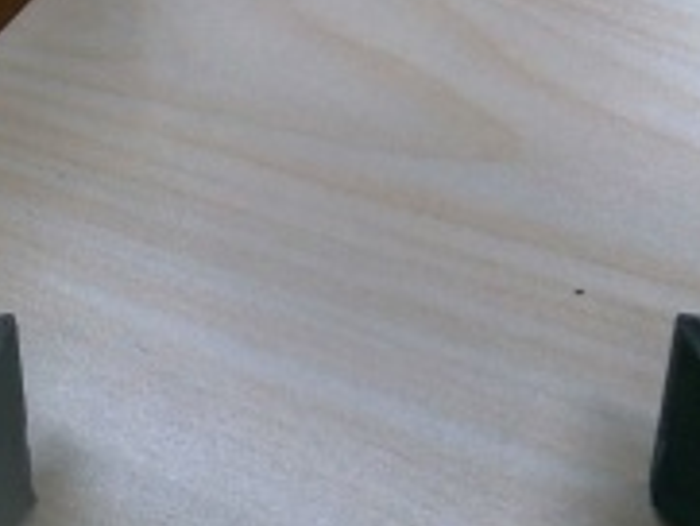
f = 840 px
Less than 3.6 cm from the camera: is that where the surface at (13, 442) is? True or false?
false
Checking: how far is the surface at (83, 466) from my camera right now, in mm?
100 mm
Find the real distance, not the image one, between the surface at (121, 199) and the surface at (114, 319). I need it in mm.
20 mm
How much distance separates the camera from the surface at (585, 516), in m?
0.102 m
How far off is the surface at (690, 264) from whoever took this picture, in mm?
124 mm
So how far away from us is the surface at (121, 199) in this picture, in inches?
4.8 in
